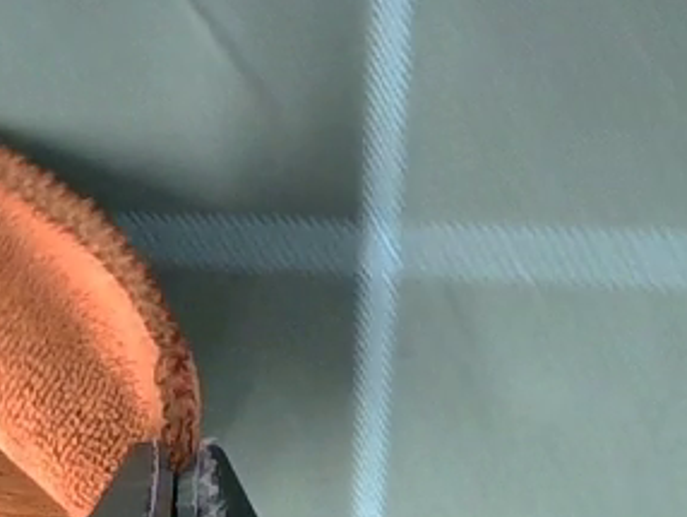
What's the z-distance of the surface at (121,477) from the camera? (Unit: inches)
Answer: About 4.8 inches.
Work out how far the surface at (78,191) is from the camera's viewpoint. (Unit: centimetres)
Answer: About 17.1 centimetres.
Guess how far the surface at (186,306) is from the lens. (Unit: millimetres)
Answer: About 175 millimetres.
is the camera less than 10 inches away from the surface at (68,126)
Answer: Yes.
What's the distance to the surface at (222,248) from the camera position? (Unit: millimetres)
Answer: About 172 millimetres.
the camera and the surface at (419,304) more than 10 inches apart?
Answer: No.
